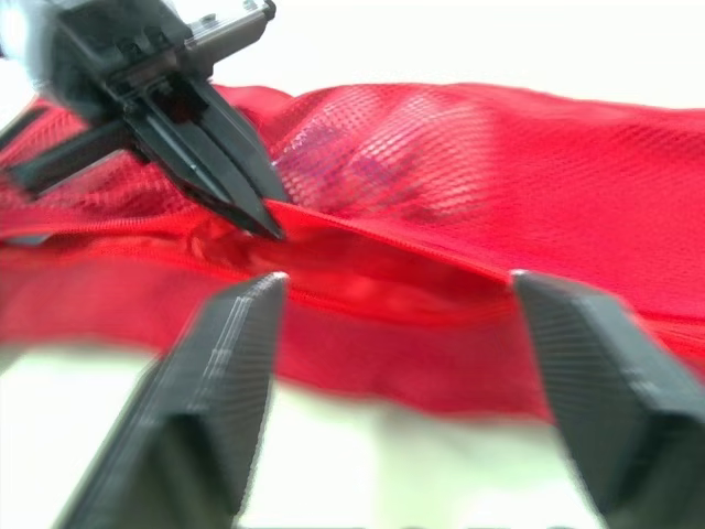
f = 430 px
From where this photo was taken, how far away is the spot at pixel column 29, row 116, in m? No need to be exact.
0.21

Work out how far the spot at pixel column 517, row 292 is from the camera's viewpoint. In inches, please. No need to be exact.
4

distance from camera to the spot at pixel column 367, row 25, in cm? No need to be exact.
34

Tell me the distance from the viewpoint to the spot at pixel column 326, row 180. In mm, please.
187

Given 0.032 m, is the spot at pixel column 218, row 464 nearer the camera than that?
no

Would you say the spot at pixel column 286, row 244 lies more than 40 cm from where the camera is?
no

